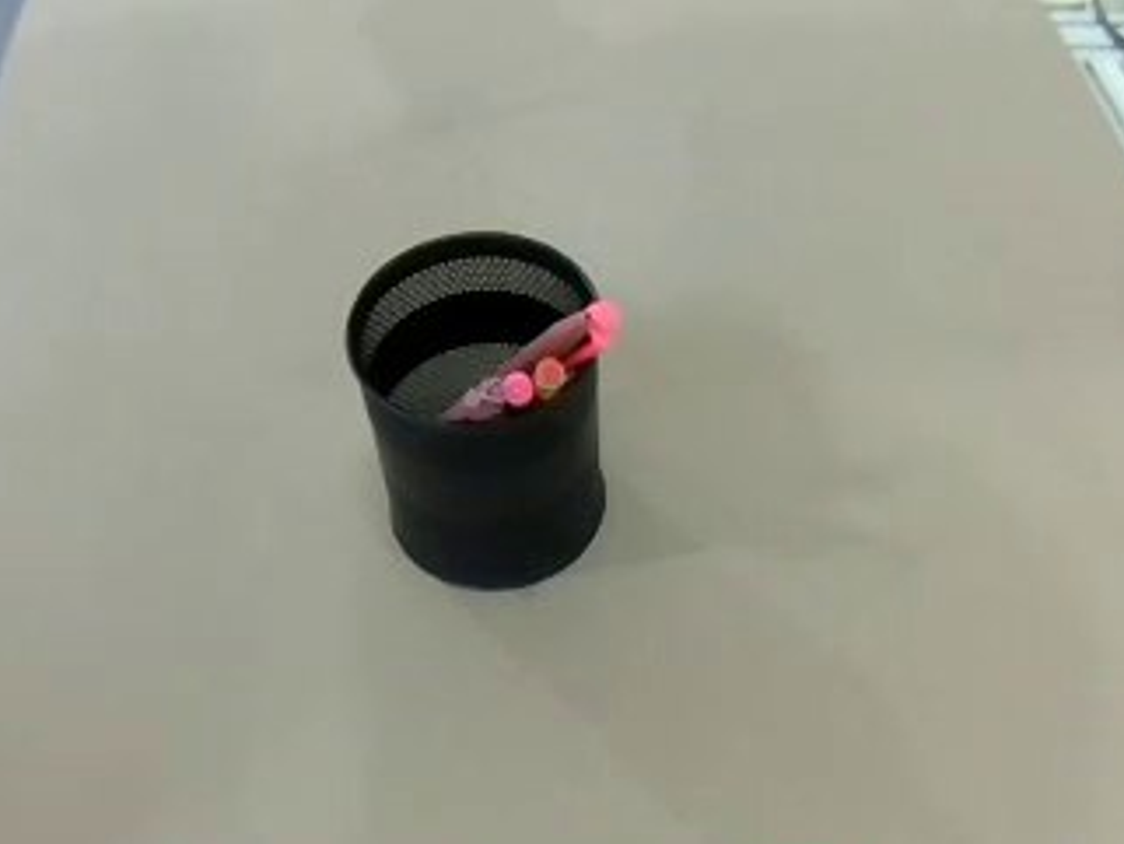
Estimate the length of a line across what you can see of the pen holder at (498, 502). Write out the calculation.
True size: about 12.3 cm
Edges: (466, 235), (485, 585)
Apparent size = sqrt((485 - 466)^2 + (585 - 235)^2) = 351 px
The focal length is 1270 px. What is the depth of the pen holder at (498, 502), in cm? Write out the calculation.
Depth = focal length * true size / apparent size = 1270 * 12.3 / 351 = 44.5 cm
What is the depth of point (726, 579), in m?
0.449
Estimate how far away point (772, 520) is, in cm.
45.9
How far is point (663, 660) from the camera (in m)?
0.438
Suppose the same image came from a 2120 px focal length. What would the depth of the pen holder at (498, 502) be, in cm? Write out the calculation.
Depth = focal length * true size / apparent size = 2120 * 12.3 / 351 = 74.3 cm
